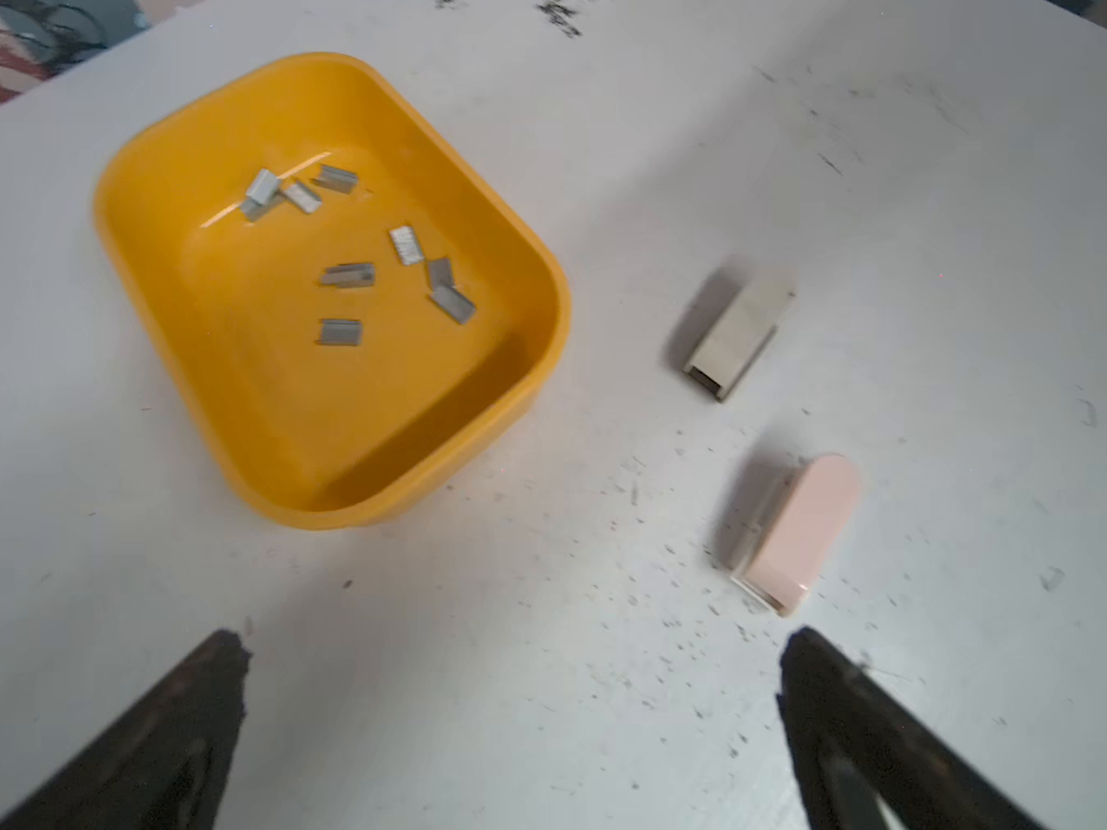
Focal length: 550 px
Is the yellow tray @ (322, 516) too wide to fit between the fingers when they open to 36 cm?
A. No
B. Yes
A.

Toward which side of the frame must the pink stapler @ (800, 533) be moved to get to the yellow tray @ (322, 516)? Pick left or right.
A. left
B. right
A.

left or right: which way does the white stapler @ (737, 332) go to reach the yellow tray @ (322, 516)?
A. right
B. left
B.

